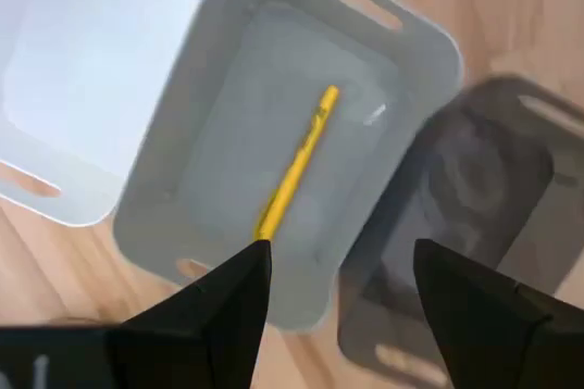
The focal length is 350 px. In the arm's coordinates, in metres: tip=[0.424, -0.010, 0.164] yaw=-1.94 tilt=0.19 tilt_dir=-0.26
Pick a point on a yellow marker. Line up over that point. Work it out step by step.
Yellow marker: at (271, 216)
Where the gripper would land: (332, 186)
Gap right in the image ≈ -0.047 m
Gap up in the image ≈ -0.022 m
Image right, in the arm's axes = (cos(yaw), sin(yaw)) = (cos(-1.94), sin(-1.94)) = (-0.361, -0.933)
Image up, in the arm's axes = (-sin(yaw), cos(yaw)) = (0.933, -0.361)
Move = gap right × image right + gap up × image up = -0.047 × (-0.361, -0.933) + (-0.022) × (0.933, -0.361) = (-0.004, 0.052) m
Target = tip + move = (0.424, -0.010) + (-0.004, 0.052) = (0.420, 0.042) m
Distance to move = √((-0.004)² + 0.052²) = 0.052 m
Lined up before the move (within 0.02 m)? 0.052 ≥ 0.02, so no
